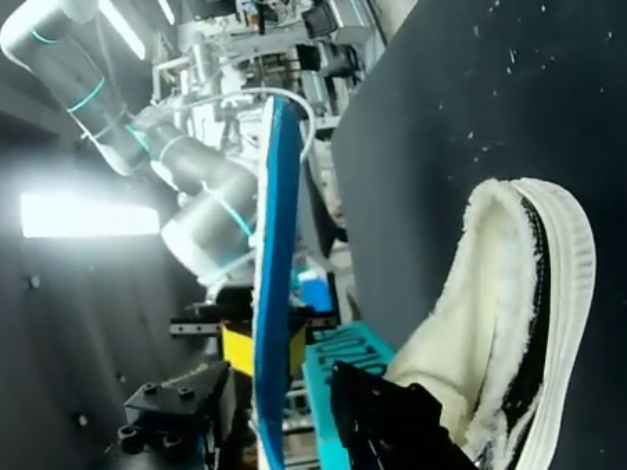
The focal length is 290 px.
(1) Range to pixel column 368, row 146? Reply in plain English.
Solution: Pixel column 368, row 146 sits about 42.2 cm away.
(2) What distance separates pixel column 176, row 434 from the camera? Reply in plain English.
Solution: Approximately 6.4 cm.
(3) I need the depth offset of pixel column 46, row 287 relative to the shoe at column 522, row 325, please. Reply in plain English.
Solution: 183.1 cm.
(4) How far into the scene is pixel column 172, row 29, counting from the camera? Reply in plain English.
Solution: Estimated at 543.0 cm.
(5) What's the camera depth reading for pixel column 187, row 232? Reply in plain English.
Solution: Approximately 36.3 cm.
